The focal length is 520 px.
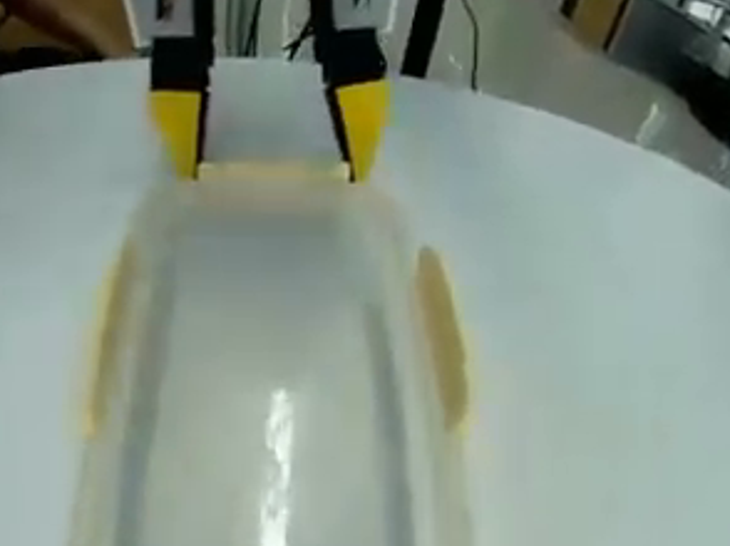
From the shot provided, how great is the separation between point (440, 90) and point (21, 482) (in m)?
0.446

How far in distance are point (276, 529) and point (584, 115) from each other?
2817mm

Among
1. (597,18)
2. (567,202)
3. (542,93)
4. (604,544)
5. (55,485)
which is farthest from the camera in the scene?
(597,18)

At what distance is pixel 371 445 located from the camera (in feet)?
0.602

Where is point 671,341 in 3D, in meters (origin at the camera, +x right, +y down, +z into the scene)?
(0.202, 0.030, 0.299)

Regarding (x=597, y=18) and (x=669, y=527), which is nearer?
(x=669, y=527)

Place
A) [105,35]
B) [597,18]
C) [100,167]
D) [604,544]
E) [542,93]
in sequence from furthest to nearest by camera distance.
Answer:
1. [597,18]
2. [542,93]
3. [105,35]
4. [100,167]
5. [604,544]

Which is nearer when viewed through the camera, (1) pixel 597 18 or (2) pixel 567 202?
(2) pixel 567 202

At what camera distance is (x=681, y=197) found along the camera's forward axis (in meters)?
0.467

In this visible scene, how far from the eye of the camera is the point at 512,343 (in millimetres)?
258

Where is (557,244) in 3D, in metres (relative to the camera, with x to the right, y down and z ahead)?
(0.127, -0.024, 0.329)

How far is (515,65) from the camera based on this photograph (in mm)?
2760

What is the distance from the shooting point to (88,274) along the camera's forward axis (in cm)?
23.2

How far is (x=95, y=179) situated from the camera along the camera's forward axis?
28.5 cm

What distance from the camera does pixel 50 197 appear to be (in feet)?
0.880

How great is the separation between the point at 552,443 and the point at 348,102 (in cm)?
17.0

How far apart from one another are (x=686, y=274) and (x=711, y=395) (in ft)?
0.389

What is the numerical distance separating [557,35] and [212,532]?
4.321 meters

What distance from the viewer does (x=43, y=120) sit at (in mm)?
330

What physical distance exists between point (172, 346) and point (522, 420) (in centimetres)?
15.9

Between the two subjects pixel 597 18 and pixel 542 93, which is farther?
pixel 597 18

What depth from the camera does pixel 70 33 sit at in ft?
2.526

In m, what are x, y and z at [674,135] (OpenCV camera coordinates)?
(1.981, -0.991, 2.853)
